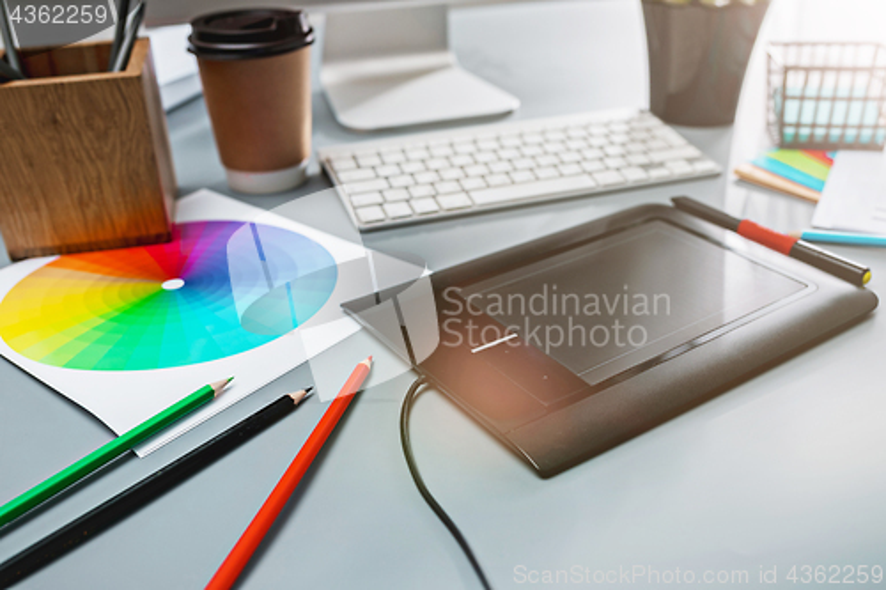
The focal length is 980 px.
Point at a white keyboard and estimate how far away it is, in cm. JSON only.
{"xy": [507, 167], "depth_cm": 64.5}
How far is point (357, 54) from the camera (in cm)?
80.9
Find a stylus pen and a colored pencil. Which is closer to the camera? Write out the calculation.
Stylus pen: pixel (778, 241), depth ≈ 53.6 cm
Colored pencil: pixel (287, 482), depth ≈ 41.5 cm
Depths: 41.5 < 53.6
Answer: colored pencil
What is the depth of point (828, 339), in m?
0.485
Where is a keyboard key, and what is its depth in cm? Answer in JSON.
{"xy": [532, 190], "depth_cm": 61.9}
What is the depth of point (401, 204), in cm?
60.3
